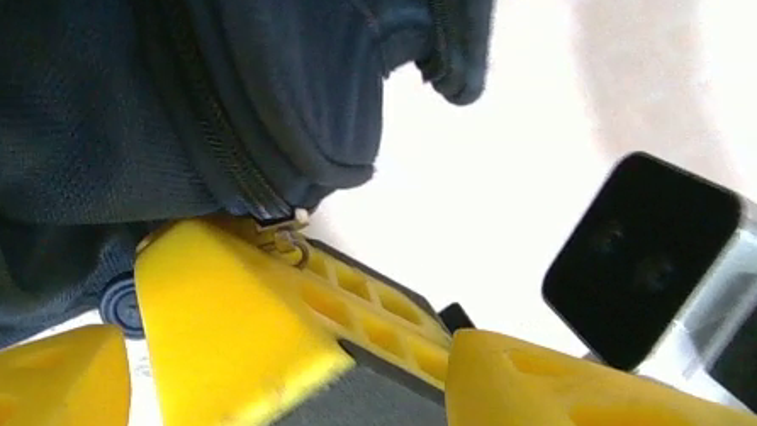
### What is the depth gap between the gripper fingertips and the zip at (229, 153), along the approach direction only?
Approximately 2.0 centimeters.

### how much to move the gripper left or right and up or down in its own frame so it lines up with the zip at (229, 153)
It's 0.9 centimeters to the left and 2.3 centimeters up.

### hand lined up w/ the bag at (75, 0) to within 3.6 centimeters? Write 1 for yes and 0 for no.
0

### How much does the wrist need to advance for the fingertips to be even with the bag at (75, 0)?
About 1.1 centimeters along the axis.

